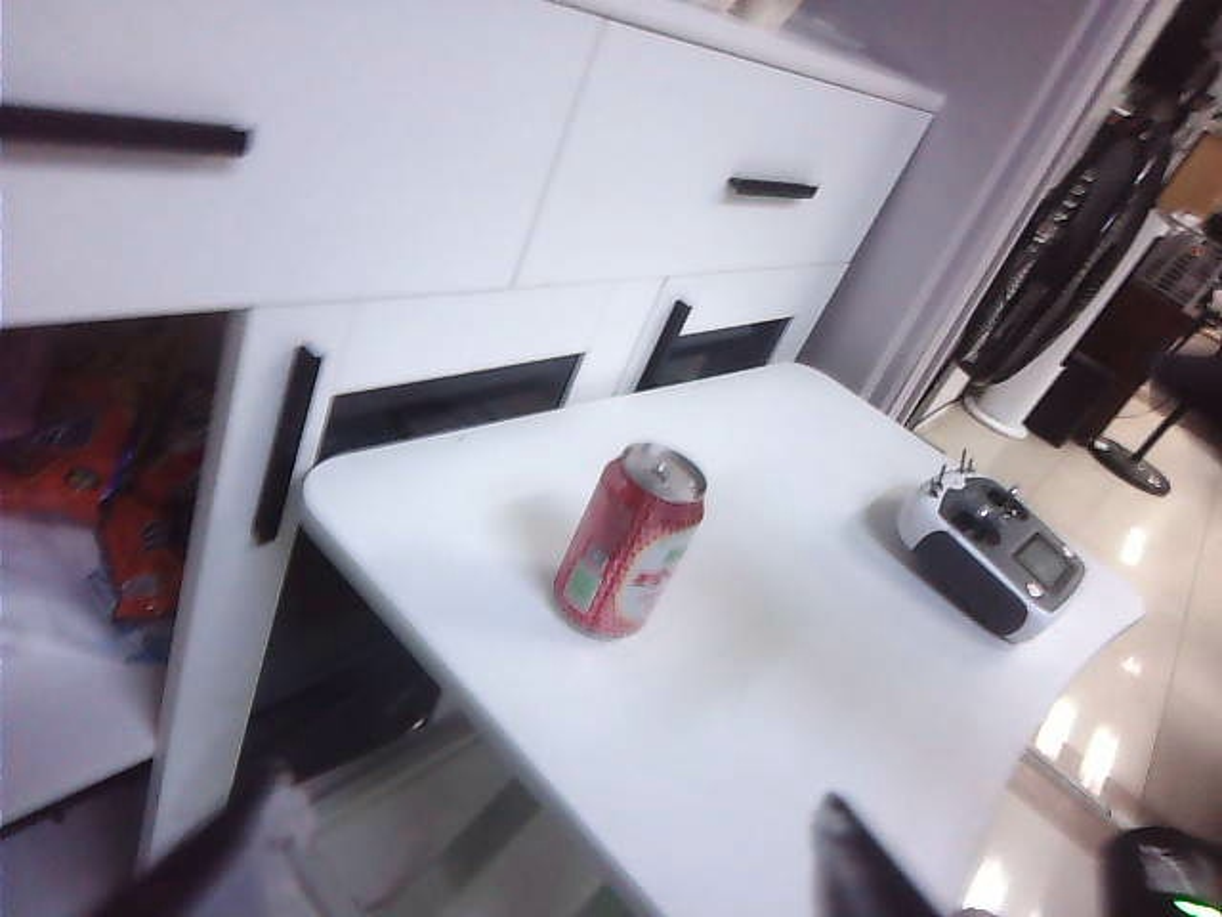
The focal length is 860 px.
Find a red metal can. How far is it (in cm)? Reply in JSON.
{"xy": [631, 541], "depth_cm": 48.8}
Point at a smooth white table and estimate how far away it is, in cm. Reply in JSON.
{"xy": [800, 650], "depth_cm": 59.7}
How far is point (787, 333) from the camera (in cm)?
105.4
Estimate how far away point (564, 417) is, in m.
0.740
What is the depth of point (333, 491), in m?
0.555
